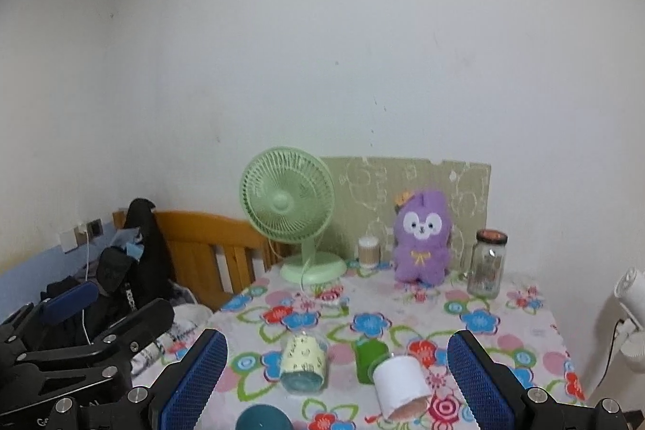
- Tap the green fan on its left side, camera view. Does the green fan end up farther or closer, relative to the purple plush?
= closer
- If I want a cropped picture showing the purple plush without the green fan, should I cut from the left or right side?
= left
